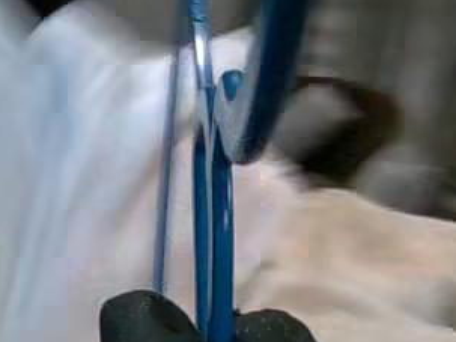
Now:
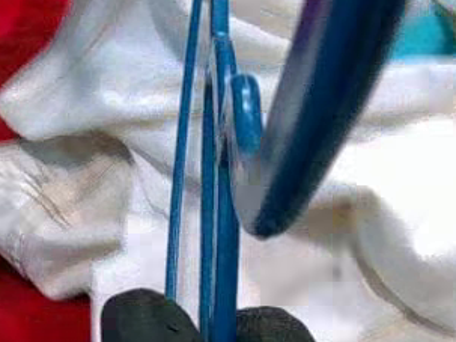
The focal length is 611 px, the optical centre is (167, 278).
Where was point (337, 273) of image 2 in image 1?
out of view
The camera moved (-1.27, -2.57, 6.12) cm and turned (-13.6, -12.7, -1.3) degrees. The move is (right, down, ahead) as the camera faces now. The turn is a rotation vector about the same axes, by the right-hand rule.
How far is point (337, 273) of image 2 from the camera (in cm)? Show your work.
Same point in image 1: out of view, so can't triangulate
Estimated depth ~ 24.0 cm
